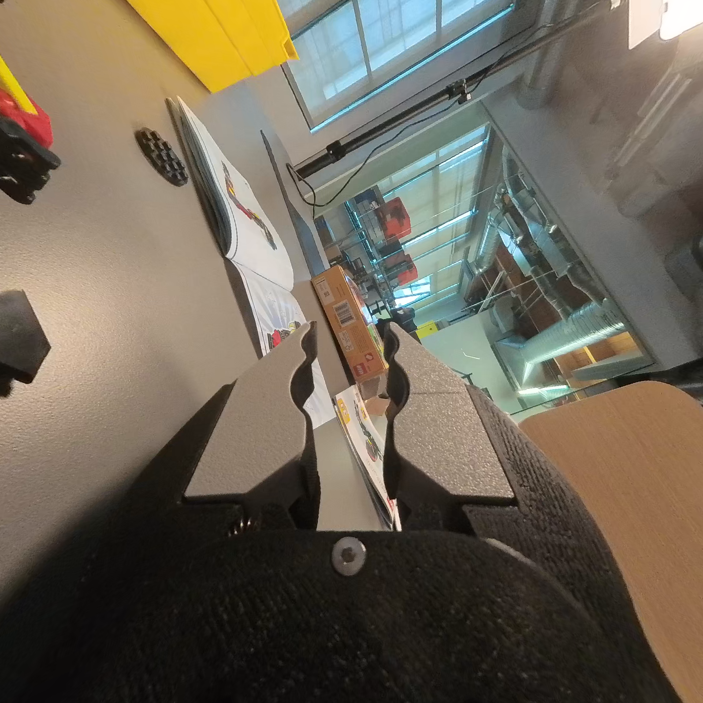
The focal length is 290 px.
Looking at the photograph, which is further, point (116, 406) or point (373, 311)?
point (373, 311)

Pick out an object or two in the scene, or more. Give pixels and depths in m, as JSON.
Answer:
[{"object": "orange lego box", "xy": [350, 323], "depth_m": 0.398}, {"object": "round black plate", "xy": [162, 156], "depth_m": 0.173}, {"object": "grey table", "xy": [114, 304], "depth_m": 0.111}, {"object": "black brick", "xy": [19, 338], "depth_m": 0.073}, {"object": "open instruction booklet", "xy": [247, 228], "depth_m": 0.228}]

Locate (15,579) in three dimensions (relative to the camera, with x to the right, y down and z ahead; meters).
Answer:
(-0.071, 0.048, 0.062)

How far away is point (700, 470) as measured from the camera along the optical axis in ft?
1.04

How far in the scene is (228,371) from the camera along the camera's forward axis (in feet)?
0.52

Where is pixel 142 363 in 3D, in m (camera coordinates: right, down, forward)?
(-0.079, 0.004, 0.111)

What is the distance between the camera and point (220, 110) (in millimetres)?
333

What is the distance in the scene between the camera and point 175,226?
0.17m

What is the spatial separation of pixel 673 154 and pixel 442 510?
293.2cm

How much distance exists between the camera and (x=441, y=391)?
9.1 cm

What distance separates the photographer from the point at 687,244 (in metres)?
2.06

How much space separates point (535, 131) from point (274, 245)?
11.731 ft

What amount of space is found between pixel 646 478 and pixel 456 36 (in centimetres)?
386.8

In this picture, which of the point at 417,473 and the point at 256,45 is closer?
the point at 417,473

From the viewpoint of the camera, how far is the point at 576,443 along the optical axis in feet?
1.11

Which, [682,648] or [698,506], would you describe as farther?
[698,506]

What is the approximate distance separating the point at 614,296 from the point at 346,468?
117.29 inches

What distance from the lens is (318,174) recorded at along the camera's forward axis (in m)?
3.12
